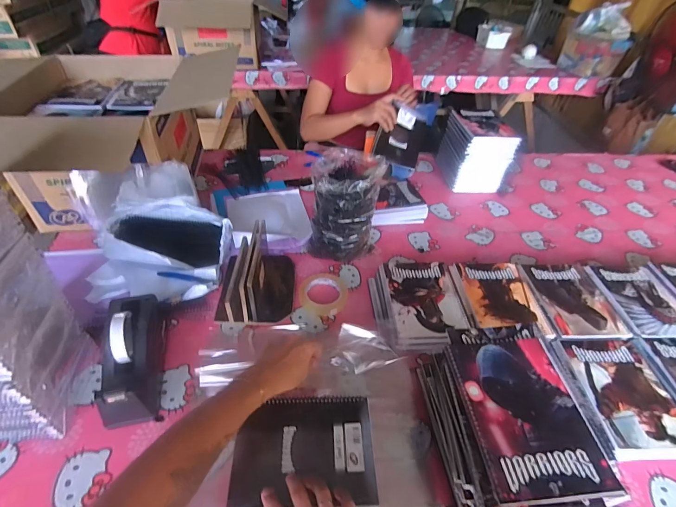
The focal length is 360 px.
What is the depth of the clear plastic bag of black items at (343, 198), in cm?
83.5
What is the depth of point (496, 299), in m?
0.781
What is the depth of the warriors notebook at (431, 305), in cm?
76.5
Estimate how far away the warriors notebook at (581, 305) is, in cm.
78.6
